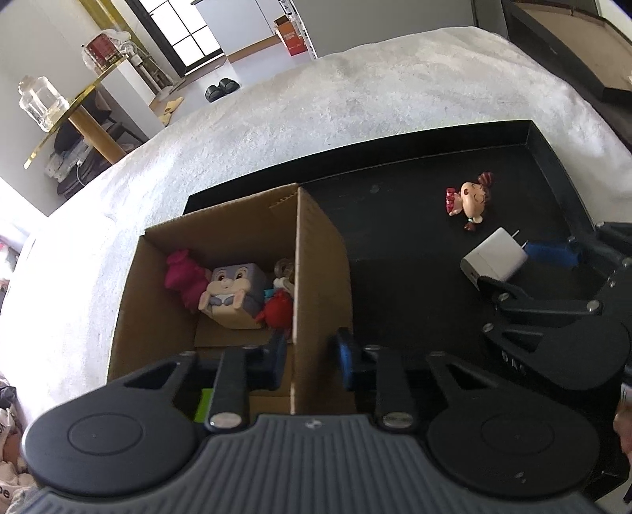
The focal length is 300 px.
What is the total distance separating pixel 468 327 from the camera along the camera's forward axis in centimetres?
18.5

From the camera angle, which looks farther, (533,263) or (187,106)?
(187,106)

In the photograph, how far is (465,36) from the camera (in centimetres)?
36.8

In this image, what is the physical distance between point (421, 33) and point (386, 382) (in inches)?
24.65

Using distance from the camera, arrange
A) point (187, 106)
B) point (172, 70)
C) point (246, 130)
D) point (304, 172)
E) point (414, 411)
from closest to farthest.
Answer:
1. point (414, 411)
2. point (304, 172)
3. point (246, 130)
4. point (187, 106)
5. point (172, 70)

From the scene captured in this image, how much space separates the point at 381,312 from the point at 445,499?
7.17 inches

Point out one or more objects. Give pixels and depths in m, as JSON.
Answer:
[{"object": "cardboard box", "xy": [320, 276], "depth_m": 0.162}]

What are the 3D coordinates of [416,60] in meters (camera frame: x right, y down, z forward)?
(0.174, -0.336, 0.378)

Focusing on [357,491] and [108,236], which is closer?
[357,491]

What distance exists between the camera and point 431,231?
229 millimetres

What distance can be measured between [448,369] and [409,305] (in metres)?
0.133

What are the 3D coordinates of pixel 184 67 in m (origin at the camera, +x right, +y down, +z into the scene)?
(-1.317, -2.032, 2.345)

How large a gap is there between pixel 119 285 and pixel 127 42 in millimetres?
2948

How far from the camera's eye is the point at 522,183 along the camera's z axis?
215 mm

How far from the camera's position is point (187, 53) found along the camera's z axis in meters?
2.219

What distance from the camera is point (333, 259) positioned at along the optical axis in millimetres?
185

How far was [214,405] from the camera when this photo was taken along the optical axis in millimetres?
65

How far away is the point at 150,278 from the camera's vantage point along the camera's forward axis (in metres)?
0.214
